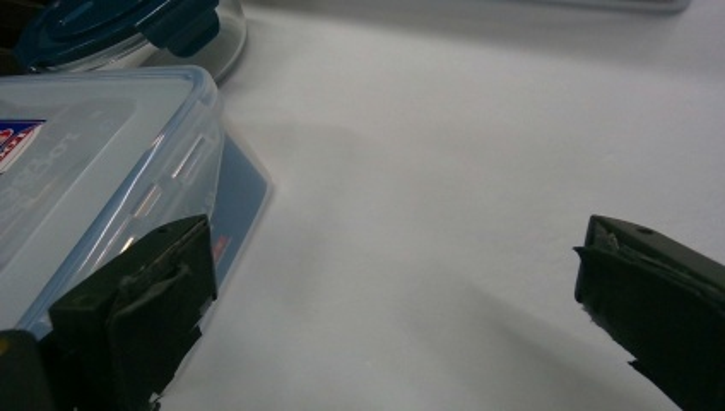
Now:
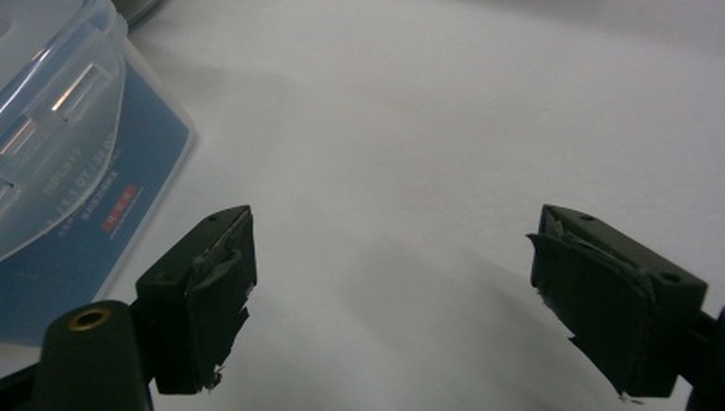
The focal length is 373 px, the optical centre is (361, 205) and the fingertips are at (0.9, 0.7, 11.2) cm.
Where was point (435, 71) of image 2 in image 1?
[495, 117]
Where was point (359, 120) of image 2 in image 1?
[423, 166]
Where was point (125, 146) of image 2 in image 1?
[220, 202]
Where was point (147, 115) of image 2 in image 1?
[237, 173]
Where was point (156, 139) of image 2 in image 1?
[243, 194]
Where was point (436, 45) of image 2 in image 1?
[495, 92]
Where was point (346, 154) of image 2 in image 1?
[411, 199]
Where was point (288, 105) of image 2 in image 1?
[355, 155]
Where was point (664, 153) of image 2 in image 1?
out of view
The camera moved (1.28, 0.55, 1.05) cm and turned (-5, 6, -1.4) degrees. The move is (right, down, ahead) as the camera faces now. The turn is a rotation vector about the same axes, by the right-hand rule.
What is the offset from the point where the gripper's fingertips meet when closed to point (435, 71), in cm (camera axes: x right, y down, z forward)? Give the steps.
Same point in image 1: (495, 117)
Lens distortion: small
Without the rotation = (495, 117) rotated by (5, -6, 1.4) degrees = (457, 88)
Shift in x = 457 - 435 = 22 px
Pixels from centre = 457 - 361 = 96 px
Depth = (focal length × move right - pixels from centre × move ahead) / shift = (373 × 1.28 - 96 × 1.05) / 22 = (477.44 - 100.8) / 22 = 376.64 / 22 = 17.1 cm
Right of the camera = (x - centre x) × depth / focal length = (435 - 361) × 17.1 / 373 = 3.4 cm
Down from the camera = (y - centre y) × depth / focal length = (71 - 205) × 17.1 / 373 = -6.1 cm
From the fingertips = (right, down, depth) - fingertips = (3.4, -6.1, 17.1) - (0.9, 0.7, 11.2) = (2.5, -6.8, 5.9) cm
Between the fingers? no
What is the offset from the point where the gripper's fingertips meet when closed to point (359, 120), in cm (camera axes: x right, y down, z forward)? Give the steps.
Same point in image 1: (423, 166)
Lens distortion: small
Without the rotation = (423, 166) rotated by (5, -6, 1.4) degrees = (385, 134)
Shift in x = 385 - 359 = 26 px
Pixels from centre = 385 - 361 = 24 px
Depth = (focal length × move right - pixels from centre × move ahead) / shift = (373 × 1.28 - 24 × 1.05) / 26 = (477.44 - 25.2) / 26 = 452.24 / 26 = 17.4 cm
Right of the camera = (x - centre x) × depth / focal length = (359 - 361) × 17.4 / 373 = -0.1 cm
Down from the camera = (y - centre y) × depth / focal length = (120 - 205) × 17.4 / 373 = -4.0 cm
From the fingertips = (right, down, depth) - fingertips = (-0.1, -4.0, 17.4) - (0.9, 0.7, 11.2) = (-1.0, -4.7, 6.2) cm
Between the fingers? no
